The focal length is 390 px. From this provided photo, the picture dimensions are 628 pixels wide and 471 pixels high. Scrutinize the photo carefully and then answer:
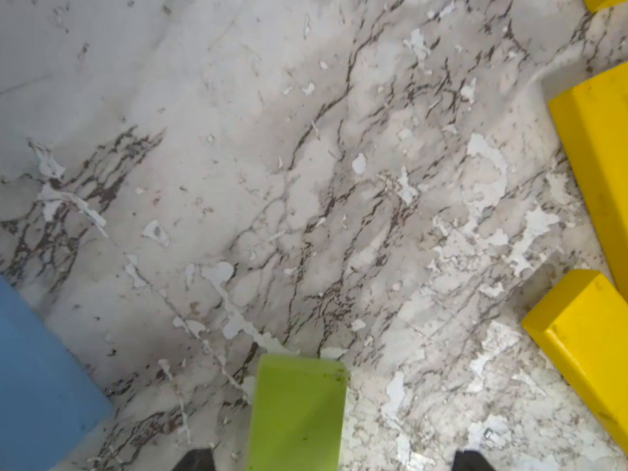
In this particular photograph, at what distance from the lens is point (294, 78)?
14.7cm

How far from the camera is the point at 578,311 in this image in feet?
0.440

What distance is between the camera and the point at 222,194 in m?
0.144

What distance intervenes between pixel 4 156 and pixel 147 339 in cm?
7.6

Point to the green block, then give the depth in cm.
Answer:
(289, 462), 12.5 cm

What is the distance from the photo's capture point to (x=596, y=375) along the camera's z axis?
0.440 ft

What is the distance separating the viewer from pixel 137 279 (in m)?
0.141

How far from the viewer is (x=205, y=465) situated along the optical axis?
0.296 feet

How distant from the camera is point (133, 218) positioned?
142 millimetres

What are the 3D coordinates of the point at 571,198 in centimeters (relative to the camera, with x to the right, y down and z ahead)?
(10.3, -1.4, 15.2)

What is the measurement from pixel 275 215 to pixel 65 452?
0.316ft

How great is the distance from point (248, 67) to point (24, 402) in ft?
0.412

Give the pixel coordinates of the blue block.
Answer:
(0, 372)

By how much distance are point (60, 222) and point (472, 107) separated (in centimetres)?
15.6

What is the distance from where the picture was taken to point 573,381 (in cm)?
14.0

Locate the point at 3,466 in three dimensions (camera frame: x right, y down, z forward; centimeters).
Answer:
(-9.5, 6.7, 12.3)
